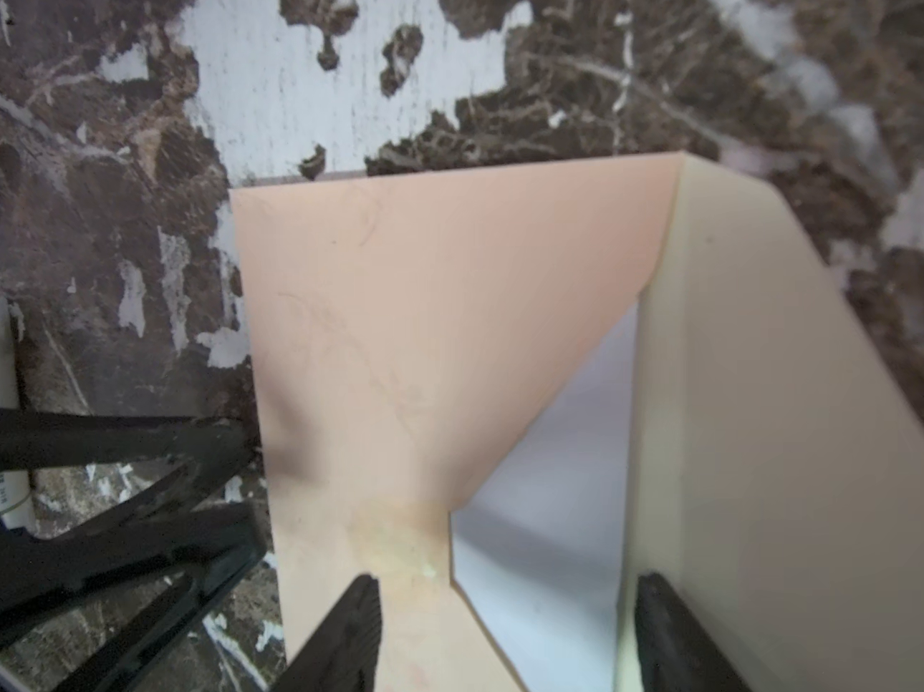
Aiming the tool tip at the letter without moving forward requires 1 centimetre to the right and 1 centimetre up.
The fingertips would draw even with the letter after a forward move of 1 centimetre.
